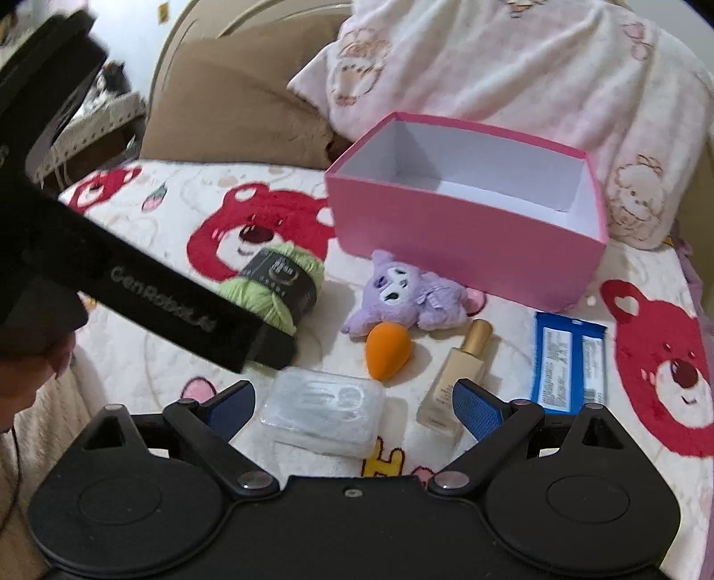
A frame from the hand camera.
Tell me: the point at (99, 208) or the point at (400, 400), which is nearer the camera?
point at (400, 400)
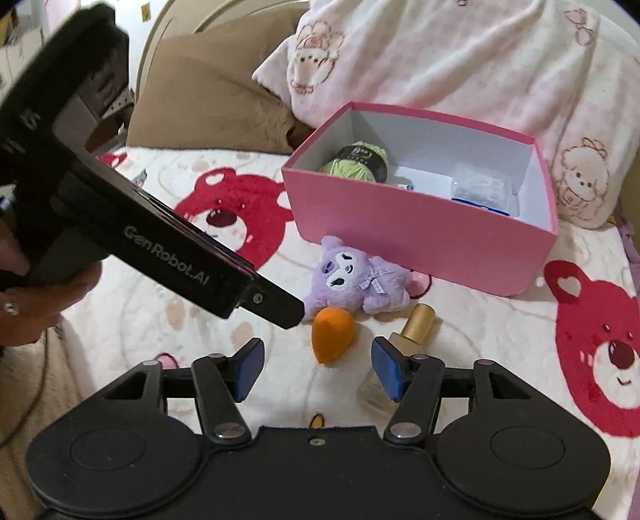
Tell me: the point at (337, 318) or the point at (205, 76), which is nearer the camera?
point at (337, 318)
